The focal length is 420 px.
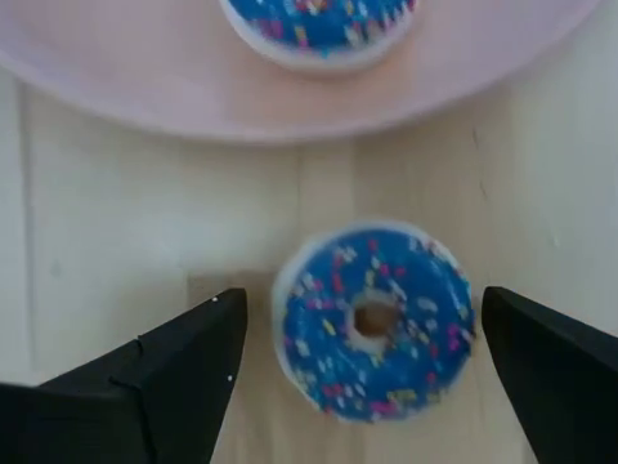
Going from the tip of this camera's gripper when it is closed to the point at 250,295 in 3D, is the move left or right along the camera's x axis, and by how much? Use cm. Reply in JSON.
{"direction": "left", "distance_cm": 3.1}

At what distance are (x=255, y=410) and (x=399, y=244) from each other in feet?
0.192

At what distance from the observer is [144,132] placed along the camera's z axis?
111 millimetres

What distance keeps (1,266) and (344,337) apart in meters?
0.092

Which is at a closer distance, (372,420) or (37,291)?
(372,420)

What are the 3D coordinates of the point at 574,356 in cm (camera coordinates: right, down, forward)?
(4.6, 2.1, 6.9)

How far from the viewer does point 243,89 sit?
0.099 meters

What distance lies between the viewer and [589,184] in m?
0.105

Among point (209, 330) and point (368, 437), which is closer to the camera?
point (209, 330)

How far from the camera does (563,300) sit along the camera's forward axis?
105 mm

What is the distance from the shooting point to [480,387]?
10.6 cm

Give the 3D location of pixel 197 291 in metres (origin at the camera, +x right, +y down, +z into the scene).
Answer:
(-0.029, 0.016, 0.110)

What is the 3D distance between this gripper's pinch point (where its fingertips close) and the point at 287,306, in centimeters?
2.6

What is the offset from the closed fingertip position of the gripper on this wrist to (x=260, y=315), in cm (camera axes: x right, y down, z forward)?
(-2.8, 0.1, 0.1)

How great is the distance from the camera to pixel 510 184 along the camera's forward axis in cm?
10.6

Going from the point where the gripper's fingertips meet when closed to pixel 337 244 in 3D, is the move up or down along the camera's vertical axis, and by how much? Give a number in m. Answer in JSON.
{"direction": "up", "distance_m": 0.017}

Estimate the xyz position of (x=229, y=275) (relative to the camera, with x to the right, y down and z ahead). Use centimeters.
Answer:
(-2.0, 1.1, 11.0)

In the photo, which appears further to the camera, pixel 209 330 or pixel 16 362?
pixel 16 362

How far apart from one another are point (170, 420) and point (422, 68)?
0.293 ft

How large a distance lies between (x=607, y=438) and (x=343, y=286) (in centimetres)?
5.3

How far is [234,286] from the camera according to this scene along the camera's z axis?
0.360 feet

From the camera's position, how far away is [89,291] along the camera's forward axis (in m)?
0.112

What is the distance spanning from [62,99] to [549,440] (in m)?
0.138

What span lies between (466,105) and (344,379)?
7.5cm

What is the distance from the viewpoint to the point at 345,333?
92 mm
